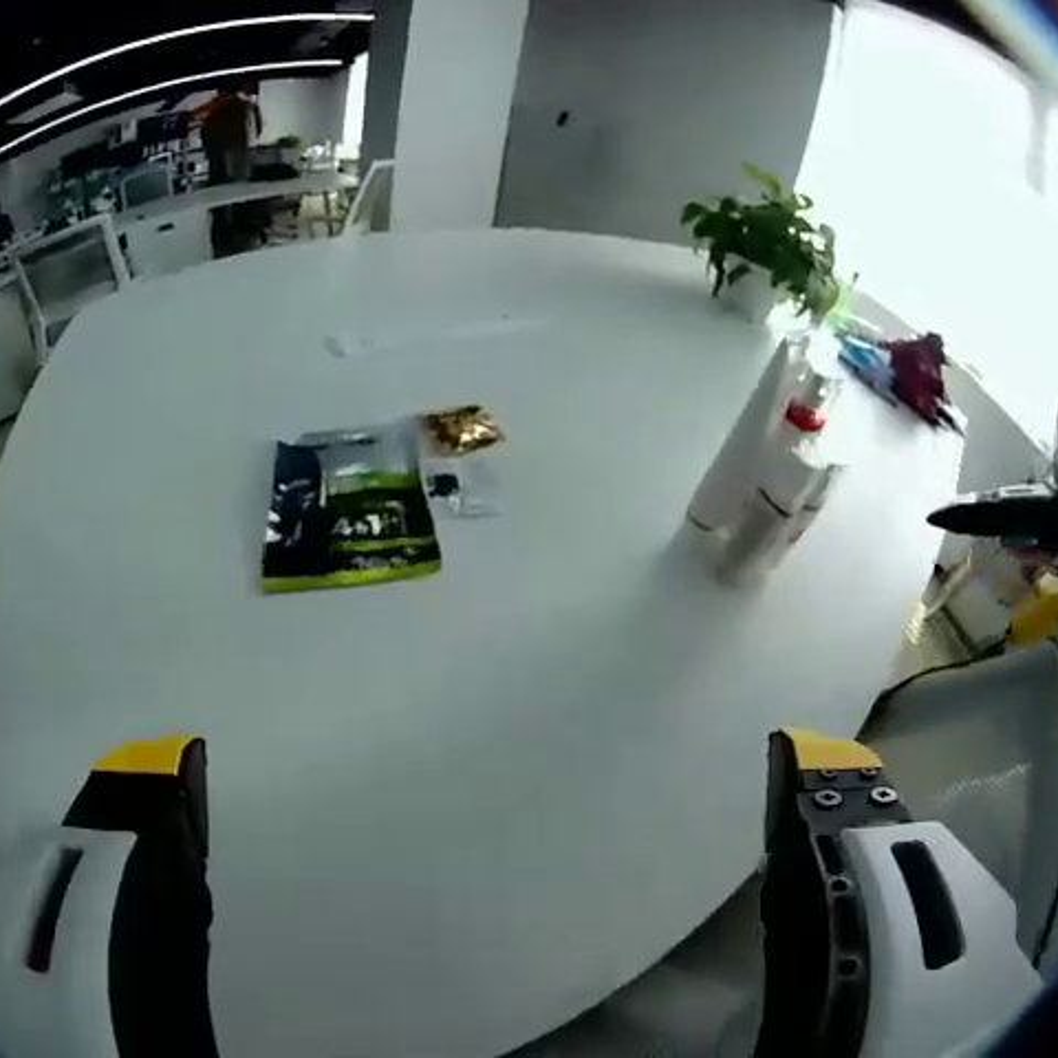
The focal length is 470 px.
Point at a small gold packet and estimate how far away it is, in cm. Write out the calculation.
Location: (459, 430)
Edges: (431, 436), (496, 423)
Apparent span = √((496 - 431)² + (436 - 423)²) = 66 px
Actual span ≈ 6.0 cm
Distance = focal length × actual span / apparent span = 470 × 6.0 / 66 = 42.7 cm
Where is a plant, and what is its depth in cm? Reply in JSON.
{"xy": [772, 232], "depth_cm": 66.3}
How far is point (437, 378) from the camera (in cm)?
45.6
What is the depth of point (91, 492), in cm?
30.0
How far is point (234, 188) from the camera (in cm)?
190.4
